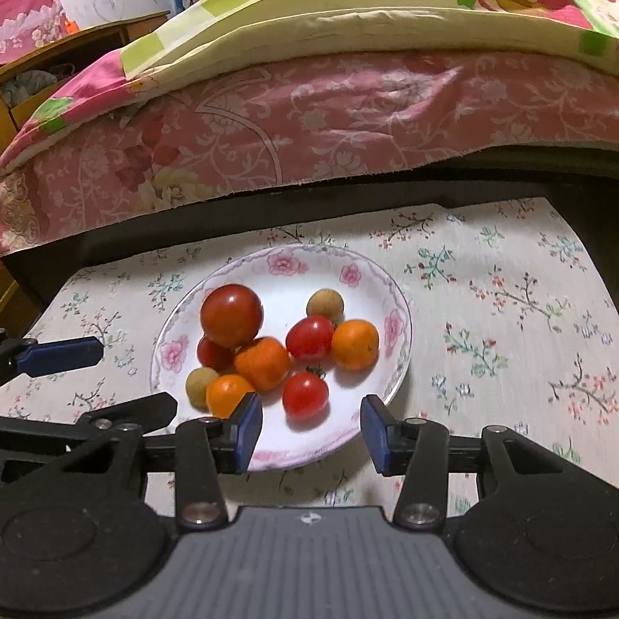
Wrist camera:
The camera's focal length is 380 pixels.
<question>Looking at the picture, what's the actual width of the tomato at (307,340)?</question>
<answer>~2.9cm</answer>
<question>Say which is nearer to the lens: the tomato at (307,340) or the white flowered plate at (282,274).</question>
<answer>the tomato</answer>
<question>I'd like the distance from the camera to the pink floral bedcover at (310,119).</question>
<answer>~27.9cm</answer>
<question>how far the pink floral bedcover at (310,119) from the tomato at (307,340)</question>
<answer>~18.3cm</answer>
